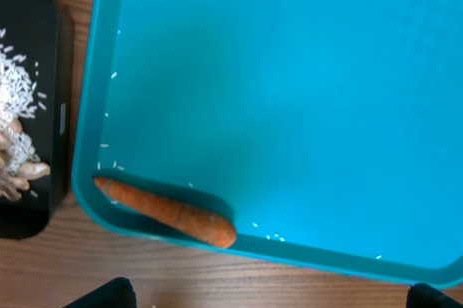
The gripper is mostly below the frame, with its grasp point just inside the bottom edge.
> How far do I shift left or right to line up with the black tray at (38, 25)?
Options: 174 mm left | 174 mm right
174 mm left
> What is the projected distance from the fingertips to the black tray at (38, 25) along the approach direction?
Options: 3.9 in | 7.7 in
7.7 in
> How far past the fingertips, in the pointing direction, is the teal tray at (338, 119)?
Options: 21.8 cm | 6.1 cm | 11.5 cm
21.8 cm
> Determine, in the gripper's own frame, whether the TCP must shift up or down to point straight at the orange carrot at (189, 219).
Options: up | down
down
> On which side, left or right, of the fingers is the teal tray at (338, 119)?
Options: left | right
right
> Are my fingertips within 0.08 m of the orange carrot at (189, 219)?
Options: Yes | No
No
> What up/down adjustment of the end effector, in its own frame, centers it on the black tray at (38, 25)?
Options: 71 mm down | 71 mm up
71 mm up
